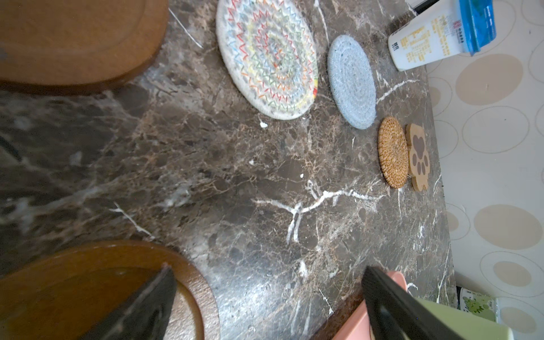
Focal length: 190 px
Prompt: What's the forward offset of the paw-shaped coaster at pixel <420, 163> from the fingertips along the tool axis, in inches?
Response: 11 in

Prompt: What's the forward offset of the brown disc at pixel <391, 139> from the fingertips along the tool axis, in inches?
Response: 9 in

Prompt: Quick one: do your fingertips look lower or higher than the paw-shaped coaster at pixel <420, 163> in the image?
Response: lower

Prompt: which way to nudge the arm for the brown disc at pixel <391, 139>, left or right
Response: right

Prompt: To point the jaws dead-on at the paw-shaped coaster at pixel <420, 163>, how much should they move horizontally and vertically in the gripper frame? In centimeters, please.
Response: right by 29 cm / down by 7 cm

